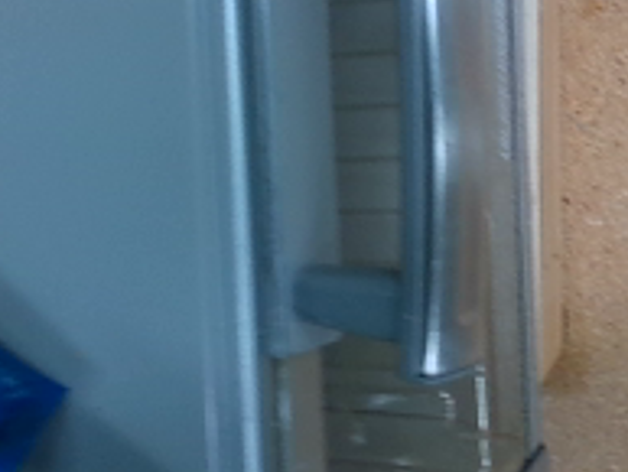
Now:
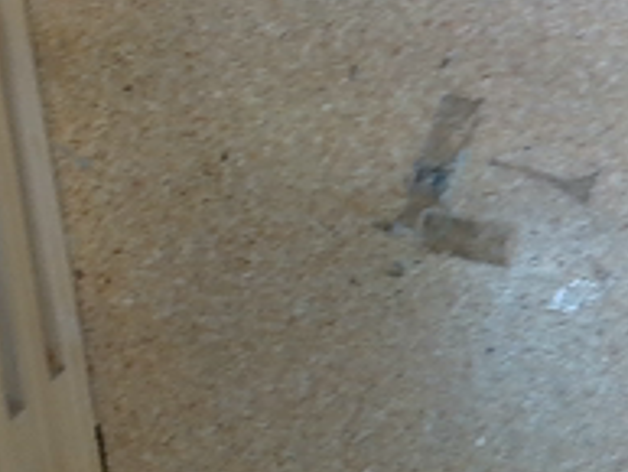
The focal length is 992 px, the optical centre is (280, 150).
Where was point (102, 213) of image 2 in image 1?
[589, 161]
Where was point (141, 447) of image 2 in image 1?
[593, 323]
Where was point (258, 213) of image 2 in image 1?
out of view
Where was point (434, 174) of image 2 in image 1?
out of view
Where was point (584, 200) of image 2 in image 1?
out of view
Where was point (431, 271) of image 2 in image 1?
out of view
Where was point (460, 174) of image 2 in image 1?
out of view
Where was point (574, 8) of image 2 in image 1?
out of view
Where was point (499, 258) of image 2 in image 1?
out of view
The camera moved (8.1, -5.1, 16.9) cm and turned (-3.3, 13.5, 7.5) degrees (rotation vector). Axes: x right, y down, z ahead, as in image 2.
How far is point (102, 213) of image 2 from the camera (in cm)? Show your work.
Match in image 1: (589, 161)
Lens distortion: small
Without the rotation = (589, 161) rotated by (3.3, -13.5, -7.5) degrees = (342, 81)
Parallax in x = 342 - 102 = 240 px
Pixels from centre = 342 - 280 = 62 px
Depth = (focal length · move right - pixels from centre · move ahead) / parallax = (992 · 8.1 - 62 · 16.9) / 240 = (8035.2 - 1047.8) / 240 = 6987.4 / 240 = 29.1 cm
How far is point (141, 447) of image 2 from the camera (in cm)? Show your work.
Match in image 1: (593, 323)
Lens distortion: small
Without the rotation = (593, 323) rotated by (3.3, -13.5, -7.5) degrees = (364, 233)
Parallax in x = 364 - 141 = 223 px
Pixels from centre = 364 - 280 = 84 px
Depth = (focal length · move right - pixels from centre · move ahead) / parallax = (992 · 8.1 - 84 · 16.9) / 223 = (8035.2 - 1419.6) / 223 = 6615.6 / 223 = 29.7 cm
